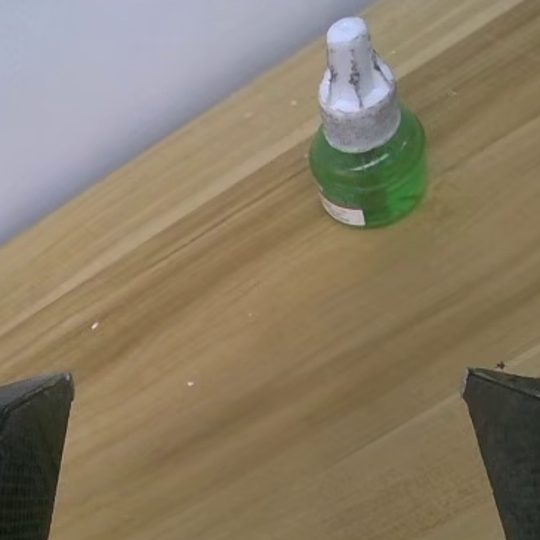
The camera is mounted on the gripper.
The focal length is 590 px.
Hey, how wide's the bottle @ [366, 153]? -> 35 mm.
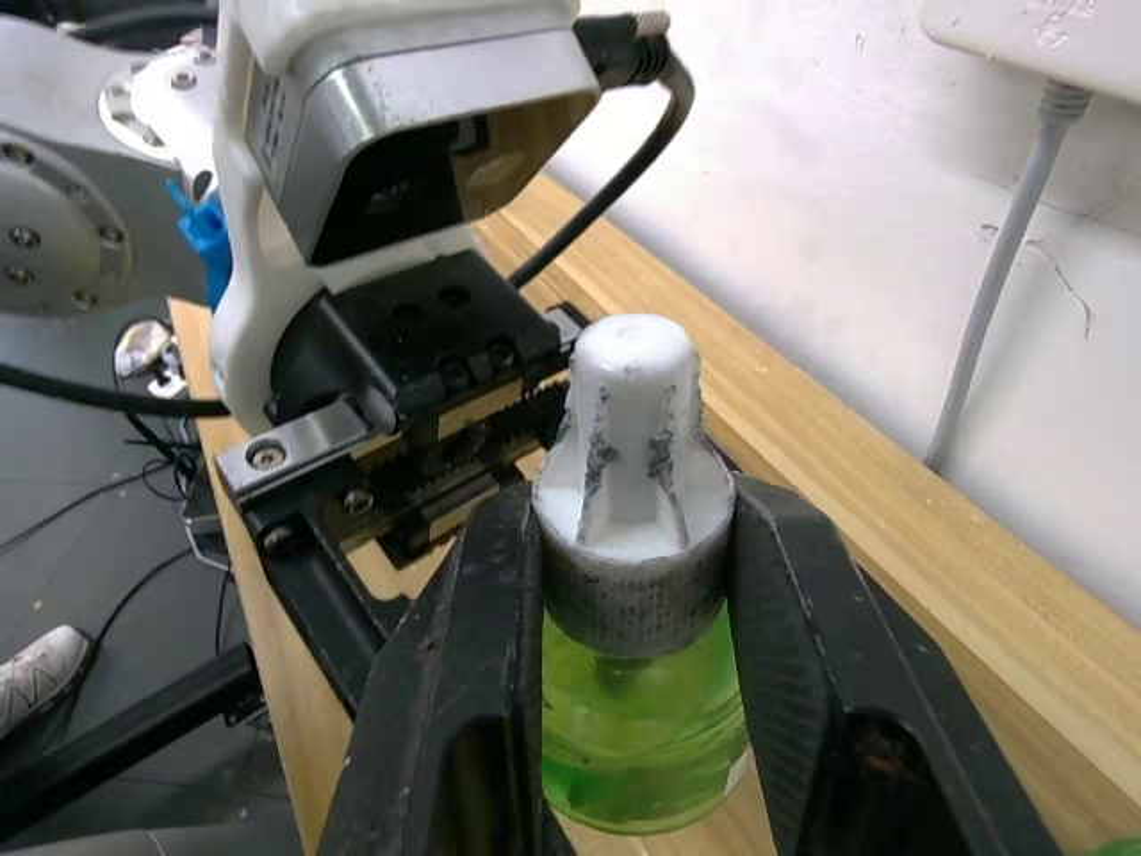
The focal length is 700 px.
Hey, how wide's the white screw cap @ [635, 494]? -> 24 mm.
